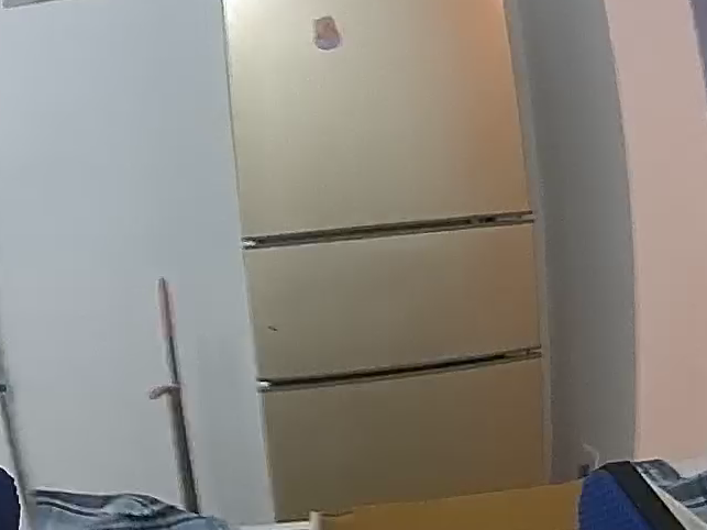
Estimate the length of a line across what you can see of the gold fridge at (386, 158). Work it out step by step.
Physical span: about 51.1 cm
Edge pixels: (238, 176), (520, 143)
Apparent span = sqrt((520 - 238)^2 + (176 - 143)^2) = 284 px
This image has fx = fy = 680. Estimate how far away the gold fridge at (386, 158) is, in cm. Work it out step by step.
Distance = focal length * physical span / apparent span = 680 * 51.1 / 284 = 122.4 cm
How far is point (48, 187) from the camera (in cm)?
163.2
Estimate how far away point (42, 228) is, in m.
1.636
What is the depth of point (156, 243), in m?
1.653
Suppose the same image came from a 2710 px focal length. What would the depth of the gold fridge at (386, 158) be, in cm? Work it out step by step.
Distance = focal length * physical span / apparent span = 2710 * 51.1 / 284 = 487.6 cm
